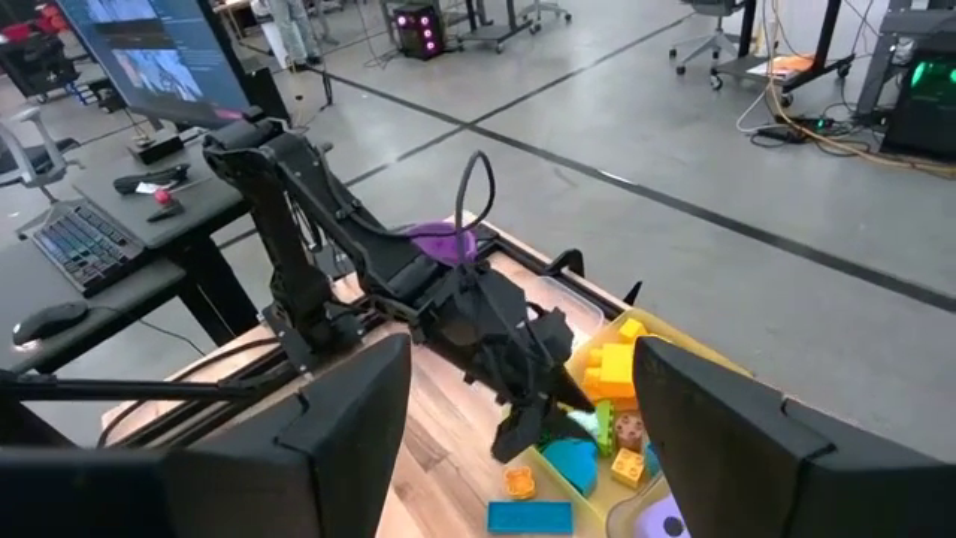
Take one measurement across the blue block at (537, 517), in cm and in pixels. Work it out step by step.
True size ~ 9.6 cm
Endpoints: (487, 517), (572, 517)
Size in the image = 572 - 487 = 85 px
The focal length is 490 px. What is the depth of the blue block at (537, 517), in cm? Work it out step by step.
Depth = focal length * true size / size in the image = 490 * 9.6 / 85 = 55.3 cm
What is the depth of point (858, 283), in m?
1.865
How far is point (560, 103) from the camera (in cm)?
372.1
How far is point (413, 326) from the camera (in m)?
0.494
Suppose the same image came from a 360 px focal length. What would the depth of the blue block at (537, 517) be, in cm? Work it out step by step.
Depth = focal length * true size / size in the image = 360 * 9.6 / 85 = 40.7 cm
